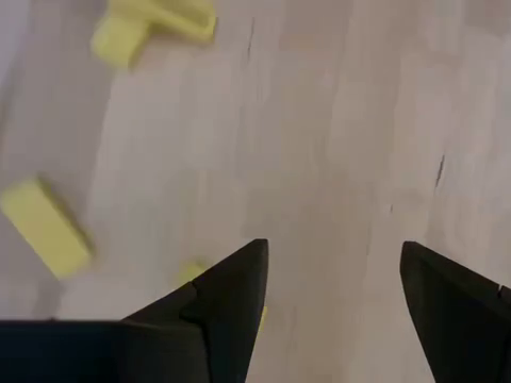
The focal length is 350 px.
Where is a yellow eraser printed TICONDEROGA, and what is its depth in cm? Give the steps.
Location: (46, 228)
Edges: (13, 185), (77, 269)
Size in pixels = √((77 - 13)² + (269 - 185)²) = 106 px
True size ≈ 5.9 cm
Depth = focal length · true size / size in pixels = 350 · 5.9 / 106 = 19.5 cm
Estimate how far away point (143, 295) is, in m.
0.21
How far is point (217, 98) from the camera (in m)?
0.23
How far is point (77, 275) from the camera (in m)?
0.20
